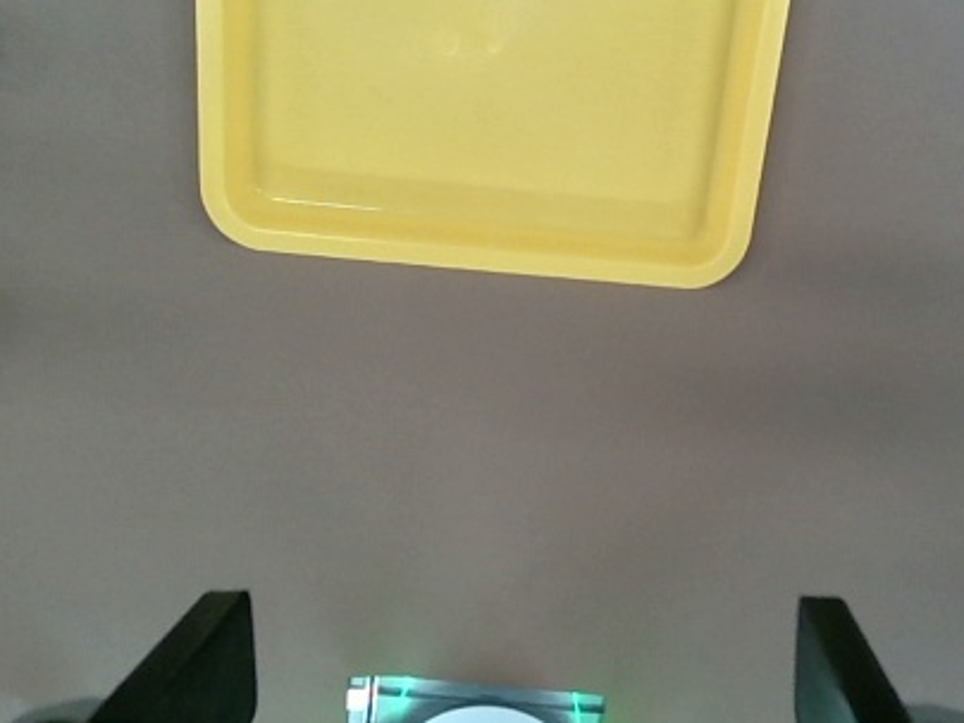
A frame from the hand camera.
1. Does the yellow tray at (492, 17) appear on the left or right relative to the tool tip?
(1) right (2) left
(2)
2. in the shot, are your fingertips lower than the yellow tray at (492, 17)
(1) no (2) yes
(2)
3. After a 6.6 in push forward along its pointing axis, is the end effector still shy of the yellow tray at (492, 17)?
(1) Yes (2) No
(1)
